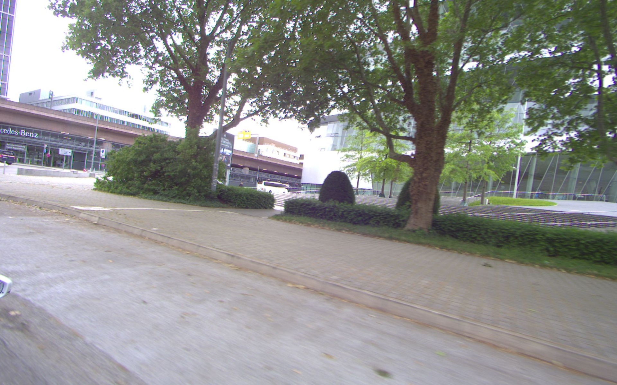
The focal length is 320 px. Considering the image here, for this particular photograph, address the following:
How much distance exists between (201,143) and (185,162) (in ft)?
4.56

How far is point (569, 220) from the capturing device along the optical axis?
2042 centimetres

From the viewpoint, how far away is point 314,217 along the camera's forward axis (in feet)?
50.9

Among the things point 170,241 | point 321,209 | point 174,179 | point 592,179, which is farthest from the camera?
point 592,179

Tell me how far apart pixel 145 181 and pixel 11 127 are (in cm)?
7087

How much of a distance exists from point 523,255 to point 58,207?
14.7m

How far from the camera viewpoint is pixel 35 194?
39.1 ft

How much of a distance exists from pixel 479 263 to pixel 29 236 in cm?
1054

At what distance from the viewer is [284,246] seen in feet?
24.5

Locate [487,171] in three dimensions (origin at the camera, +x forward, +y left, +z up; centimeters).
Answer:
(2926, -1637, 267)

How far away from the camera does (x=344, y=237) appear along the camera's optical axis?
418 inches

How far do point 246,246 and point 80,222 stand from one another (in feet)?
16.2

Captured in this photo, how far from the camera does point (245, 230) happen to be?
9.29 metres

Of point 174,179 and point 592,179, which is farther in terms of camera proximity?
point 592,179

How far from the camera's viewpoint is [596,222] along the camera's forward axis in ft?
60.1

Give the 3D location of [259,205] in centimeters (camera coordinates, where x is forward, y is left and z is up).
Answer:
(1926, 309, -23)

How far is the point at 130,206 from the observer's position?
1161 cm

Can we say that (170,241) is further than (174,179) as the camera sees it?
No

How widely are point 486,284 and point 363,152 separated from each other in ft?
119

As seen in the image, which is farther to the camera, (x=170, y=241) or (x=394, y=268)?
(x=170, y=241)

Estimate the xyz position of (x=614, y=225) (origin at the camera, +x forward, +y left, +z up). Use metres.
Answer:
(19.09, -18.36, -1.40)

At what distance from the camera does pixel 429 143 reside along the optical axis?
1232 cm

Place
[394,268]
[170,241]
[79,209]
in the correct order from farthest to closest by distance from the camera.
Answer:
[79,209] → [170,241] → [394,268]
